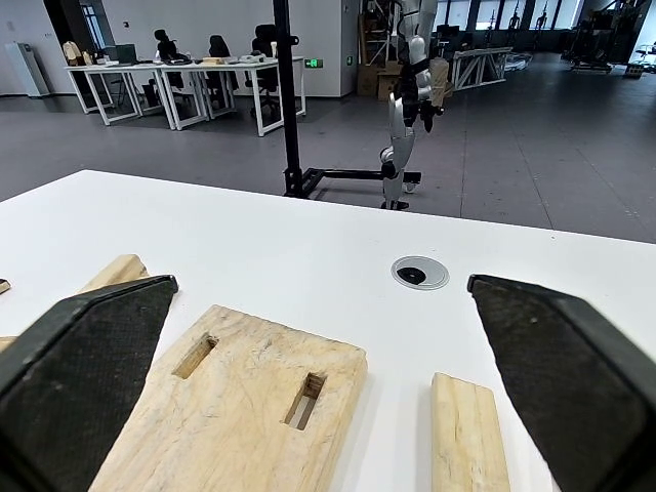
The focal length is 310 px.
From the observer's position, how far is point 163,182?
0.562m

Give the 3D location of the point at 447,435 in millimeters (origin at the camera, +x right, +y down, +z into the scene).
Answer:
(70, 97, 179)

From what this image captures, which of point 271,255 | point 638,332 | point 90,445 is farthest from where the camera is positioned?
point 271,255

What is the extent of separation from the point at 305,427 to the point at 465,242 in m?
0.290

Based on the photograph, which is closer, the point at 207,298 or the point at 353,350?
the point at 353,350

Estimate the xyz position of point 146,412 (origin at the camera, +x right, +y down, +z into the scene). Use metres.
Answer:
(-0.110, 0.090, 0.191)

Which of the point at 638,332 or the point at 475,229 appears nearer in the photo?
the point at 638,332

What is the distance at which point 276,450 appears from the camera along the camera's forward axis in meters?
0.171

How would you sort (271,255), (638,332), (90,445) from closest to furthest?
1. (90,445)
2. (638,332)
3. (271,255)

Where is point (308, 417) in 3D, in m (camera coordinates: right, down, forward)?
(-0.011, 0.096, 0.196)

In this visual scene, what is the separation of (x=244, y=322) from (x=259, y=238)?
0.572 ft

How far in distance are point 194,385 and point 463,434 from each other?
0.168 metres

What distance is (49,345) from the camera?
55 millimetres

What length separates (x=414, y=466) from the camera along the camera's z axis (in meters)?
0.186

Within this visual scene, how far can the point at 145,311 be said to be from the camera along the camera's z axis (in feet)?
0.266

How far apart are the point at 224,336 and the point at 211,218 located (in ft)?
0.847

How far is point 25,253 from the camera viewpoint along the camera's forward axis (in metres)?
0.395

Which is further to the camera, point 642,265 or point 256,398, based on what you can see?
point 642,265

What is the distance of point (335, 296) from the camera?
309 mm

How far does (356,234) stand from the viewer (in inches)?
15.69

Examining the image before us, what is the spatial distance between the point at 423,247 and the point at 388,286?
0.085 metres

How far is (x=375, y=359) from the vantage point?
0.817ft
